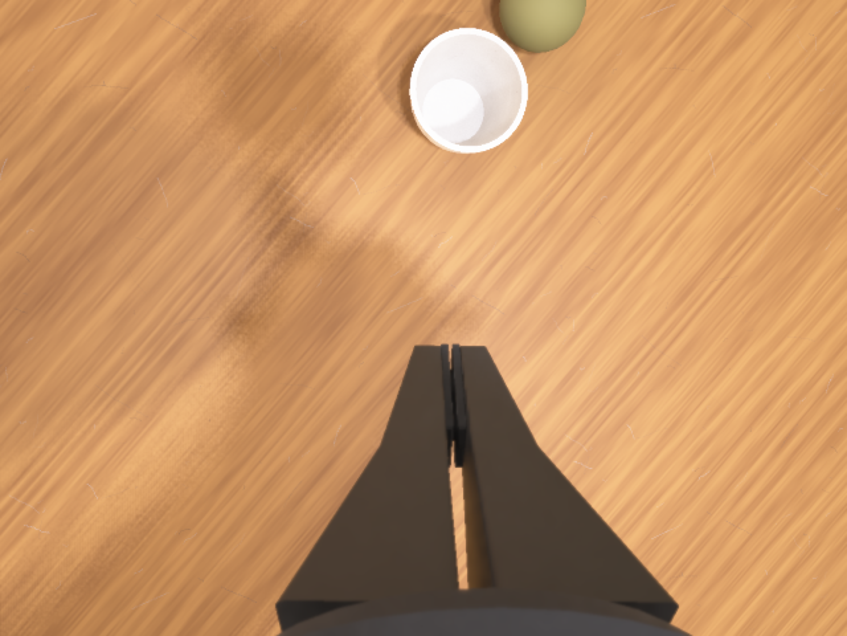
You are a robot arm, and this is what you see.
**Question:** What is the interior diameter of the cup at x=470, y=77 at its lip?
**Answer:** 51mm

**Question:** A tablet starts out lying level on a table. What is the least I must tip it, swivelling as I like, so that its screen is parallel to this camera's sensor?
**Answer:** 10 degrees

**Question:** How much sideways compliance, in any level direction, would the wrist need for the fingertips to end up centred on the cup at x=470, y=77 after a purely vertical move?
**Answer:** 109mm

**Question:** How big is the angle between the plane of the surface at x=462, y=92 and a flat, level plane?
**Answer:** 0 degrees

